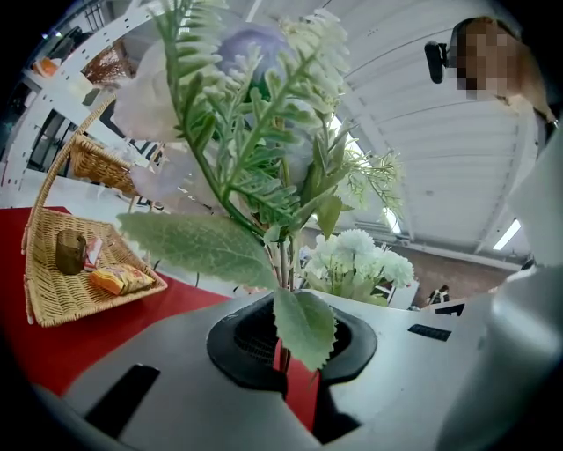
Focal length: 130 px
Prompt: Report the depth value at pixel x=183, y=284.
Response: 0.29 metres

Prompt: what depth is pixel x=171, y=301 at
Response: 0.21 metres

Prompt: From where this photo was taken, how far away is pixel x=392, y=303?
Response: 2.52 metres

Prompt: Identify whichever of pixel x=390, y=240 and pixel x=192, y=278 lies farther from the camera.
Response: Pixel x=390, y=240

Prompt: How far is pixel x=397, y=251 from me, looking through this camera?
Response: 3.42 metres

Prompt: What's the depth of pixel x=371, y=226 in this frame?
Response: 3.79 metres

